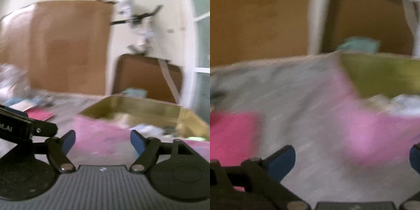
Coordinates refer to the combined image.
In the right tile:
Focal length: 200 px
**For this image, determine the depth of the pink box near 376,131. Reply in plain English.**
Looking through the camera, the pink box near 376,131 is about 200 mm away.

**Next, the distance between the pink box near 376,131 and the flat pink cloth near 226,134. Reply in plain English.**
In the real scene, the pink box near 376,131 and the flat pink cloth near 226,134 are separated by 196 mm, point to point.

**Let me know the depth of the flat pink cloth near 226,134. Reply in plain English.**
The distance from the camera to the flat pink cloth near 226,134 is 249 mm.

**The grey counter near 303,100 is how far from the camera? Reply in plain English.**
The depth at the grey counter near 303,100 is 369 mm.

**The spot at 344,145 vs the spot at 254,48: is the first one nearer the camera? Write 1 for yes and 0 for no.**
1

**I need to know: is the spot at 284,96 over 200 mm from the camera? Write 1 for yes and 0 for no.**
1

**Depth to the spot at 359,170, please. Reply in plain English.**
The depth at the spot at 359,170 is 210 mm.

